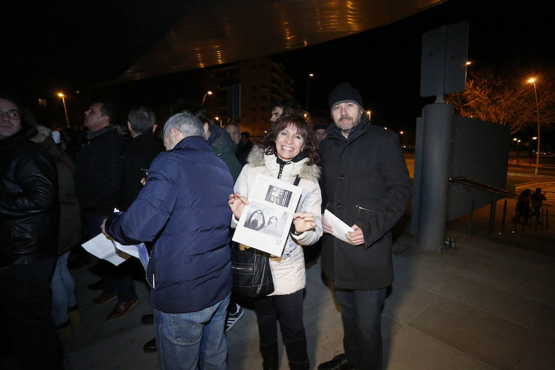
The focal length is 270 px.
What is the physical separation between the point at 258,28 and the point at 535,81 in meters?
26.4

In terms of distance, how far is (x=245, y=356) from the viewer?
275cm

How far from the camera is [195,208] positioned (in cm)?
175

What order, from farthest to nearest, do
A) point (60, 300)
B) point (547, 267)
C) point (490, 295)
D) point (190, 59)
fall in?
1. point (190, 59)
2. point (547, 267)
3. point (490, 295)
4. point (60, 300)

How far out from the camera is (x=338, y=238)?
210 centimetres

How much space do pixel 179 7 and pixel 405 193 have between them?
6.01 metres

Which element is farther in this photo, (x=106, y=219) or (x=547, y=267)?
(x=547, y=267)

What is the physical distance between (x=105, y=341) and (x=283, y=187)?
279cm

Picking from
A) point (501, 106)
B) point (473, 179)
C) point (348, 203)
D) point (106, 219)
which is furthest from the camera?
point (501, 106)

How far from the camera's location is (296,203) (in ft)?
5.98

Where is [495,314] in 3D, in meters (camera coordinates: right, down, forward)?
(2.70, 1.61, 3.33)

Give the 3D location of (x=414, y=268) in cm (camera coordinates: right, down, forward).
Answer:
(236, 144, 464)

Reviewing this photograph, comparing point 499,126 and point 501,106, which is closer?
point 499,126

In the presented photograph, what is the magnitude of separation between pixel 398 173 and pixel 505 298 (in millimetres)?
3172

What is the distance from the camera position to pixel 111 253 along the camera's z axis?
2.19m

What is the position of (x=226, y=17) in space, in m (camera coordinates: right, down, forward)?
(-1.21, -3.95, 6.34)

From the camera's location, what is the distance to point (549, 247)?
564cm

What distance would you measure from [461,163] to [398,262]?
2.98 metres

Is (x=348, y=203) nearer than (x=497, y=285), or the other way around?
(x=348, y=203)

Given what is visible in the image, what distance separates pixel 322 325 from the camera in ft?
10.5

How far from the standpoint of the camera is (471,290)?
3.89 meters

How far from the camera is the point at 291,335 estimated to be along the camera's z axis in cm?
228

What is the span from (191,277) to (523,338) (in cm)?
360
